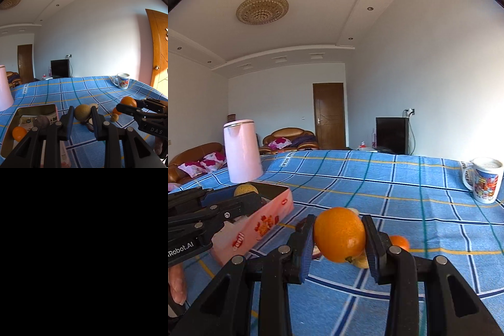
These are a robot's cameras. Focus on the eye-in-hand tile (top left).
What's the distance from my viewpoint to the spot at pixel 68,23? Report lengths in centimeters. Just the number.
157.3
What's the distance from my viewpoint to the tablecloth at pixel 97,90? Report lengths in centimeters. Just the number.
47.5
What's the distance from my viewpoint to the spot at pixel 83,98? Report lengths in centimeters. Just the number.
38.3
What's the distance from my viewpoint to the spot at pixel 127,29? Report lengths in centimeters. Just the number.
88.8
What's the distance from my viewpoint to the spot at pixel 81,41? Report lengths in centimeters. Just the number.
149.3
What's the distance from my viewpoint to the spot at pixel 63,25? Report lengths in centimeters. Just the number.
169.1
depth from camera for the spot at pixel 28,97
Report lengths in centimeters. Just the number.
35.8
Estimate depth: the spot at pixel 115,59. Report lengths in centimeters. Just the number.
119.3
